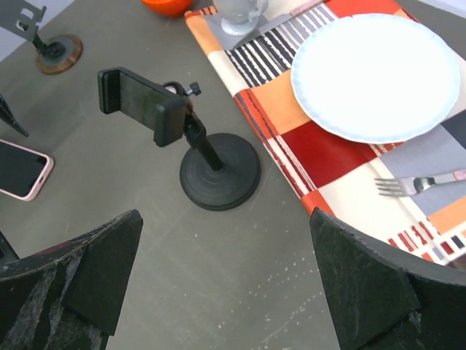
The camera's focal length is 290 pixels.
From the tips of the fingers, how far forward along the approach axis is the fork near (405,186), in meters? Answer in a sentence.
The axial distance from the jaws to the fork near (405,186) is 0.137 m.
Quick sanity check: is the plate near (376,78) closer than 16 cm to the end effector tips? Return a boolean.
false
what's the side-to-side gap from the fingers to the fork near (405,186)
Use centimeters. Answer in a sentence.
Measured sideways from the fingers, the position of the fork near (405,186) is 21.8 cm right.
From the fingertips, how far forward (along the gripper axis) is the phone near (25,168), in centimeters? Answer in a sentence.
The forward distance from the fingertips along the tool axis to the phone near (25,168) is 21.6 cm.
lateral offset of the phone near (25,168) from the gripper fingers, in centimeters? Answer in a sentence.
The off-center distance of the phone near (25,168) from the gripper centerline is 32.1 cm left.
